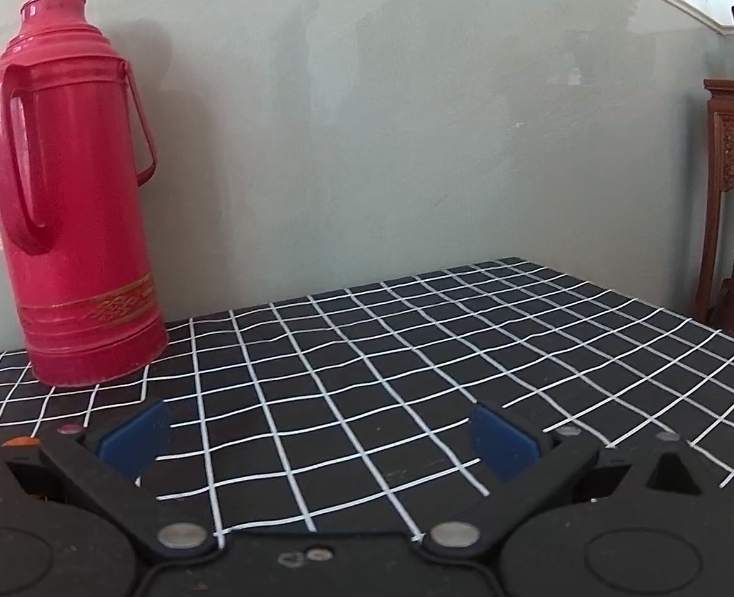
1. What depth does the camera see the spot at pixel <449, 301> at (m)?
Approximately 0.516 metres
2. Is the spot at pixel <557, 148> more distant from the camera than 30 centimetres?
Yes
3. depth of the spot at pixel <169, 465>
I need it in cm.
Approximately 26.0 centimetres
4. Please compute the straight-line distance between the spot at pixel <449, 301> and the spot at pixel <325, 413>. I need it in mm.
Approximately 245 millimetres
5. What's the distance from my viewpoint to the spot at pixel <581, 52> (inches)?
Approximately 26.1 inches
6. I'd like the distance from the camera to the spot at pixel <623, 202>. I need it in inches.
Approximately 30.9 inches
